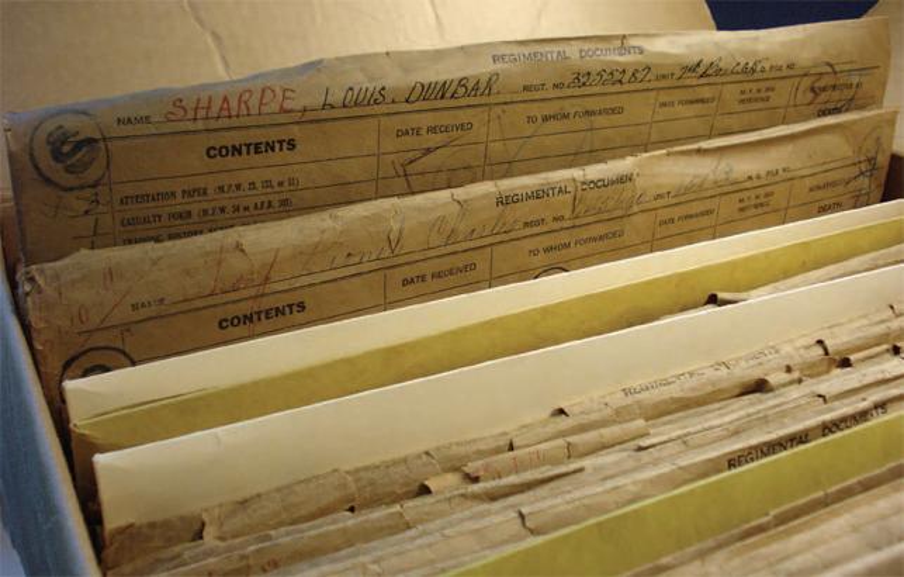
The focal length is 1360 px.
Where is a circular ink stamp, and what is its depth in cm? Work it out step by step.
Pixel: (69, 149)
Edge pixels: (38, 124), (100, 179)
Size in pixels = √((100 - 38)² + (179 - 124)²) = 83 px
Physical size ≈ 2.5 cm
Depth = focal length × physical size / size in pixels = 1360 × 2.5 / 83 = 41.0 cm
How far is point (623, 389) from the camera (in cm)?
43.0
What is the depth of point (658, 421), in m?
0.428
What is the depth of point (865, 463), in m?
0.391
